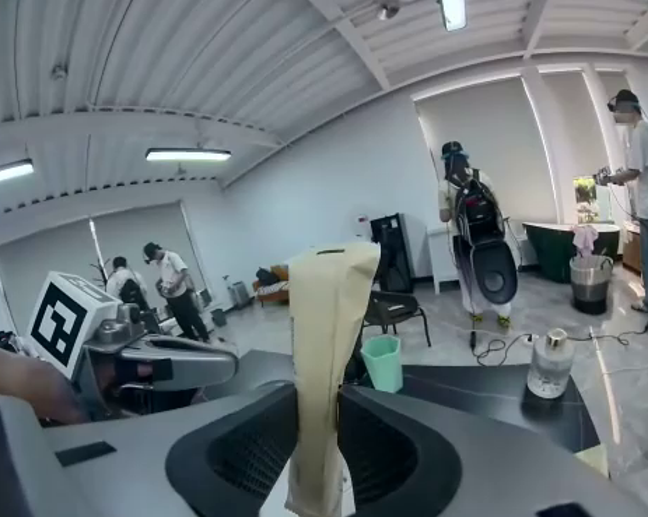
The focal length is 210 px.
Distance of the point at (x=252, y=108) from the lens, in meters?
=> 2.40 metres
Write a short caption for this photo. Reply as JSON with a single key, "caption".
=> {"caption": "A gripper holds a long beige item in a bright room where several people are standing"}
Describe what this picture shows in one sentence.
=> A black-fingered gripper holds a tall, pale beige item above a dark tabletop, with a light green container and a clear bottle nearby and several people in caps in the white room behind.
Which one is closer up, the small green cup at (x=384, y=362) or the point at (x=179, y=134)?
=> The small green cup at (x=384, y=362)
how about the point at (x=247, y=354), is it farther than 1 metre from the camera
=> No
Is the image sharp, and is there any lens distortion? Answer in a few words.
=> Slightly soft, with strong wide-angle distortion
